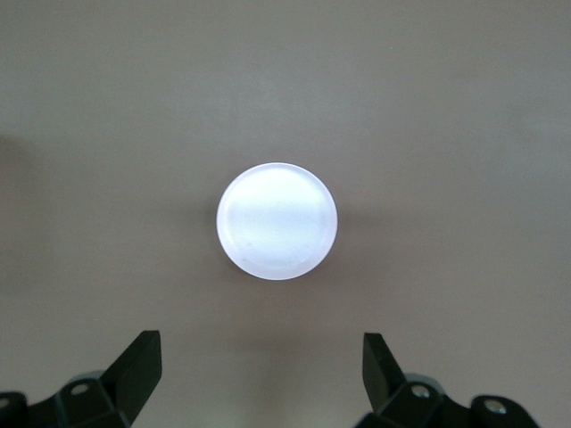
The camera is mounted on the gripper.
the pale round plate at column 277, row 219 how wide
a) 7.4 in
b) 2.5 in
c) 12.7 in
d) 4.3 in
a
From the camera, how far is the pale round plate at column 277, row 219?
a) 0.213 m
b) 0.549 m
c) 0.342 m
b
